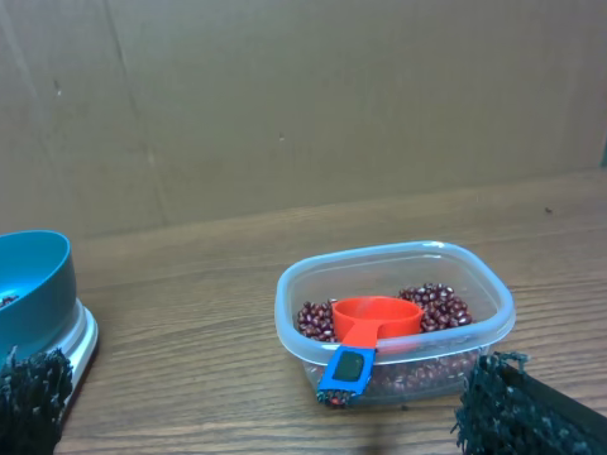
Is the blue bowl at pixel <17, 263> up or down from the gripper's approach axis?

It's down in the gripper's frame.

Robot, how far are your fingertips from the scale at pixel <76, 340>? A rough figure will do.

13 inches away.

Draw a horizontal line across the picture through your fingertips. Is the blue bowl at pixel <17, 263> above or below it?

The blue bowl at pixel <17, 263> appears above the fingertips in the picture.

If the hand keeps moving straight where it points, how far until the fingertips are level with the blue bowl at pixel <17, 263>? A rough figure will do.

12 inches in the pointing direction.

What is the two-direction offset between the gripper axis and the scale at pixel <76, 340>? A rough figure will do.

Move the gripper 7 inches left and 7 inches down.

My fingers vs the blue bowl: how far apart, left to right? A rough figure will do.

My estimate is 10 inches left.

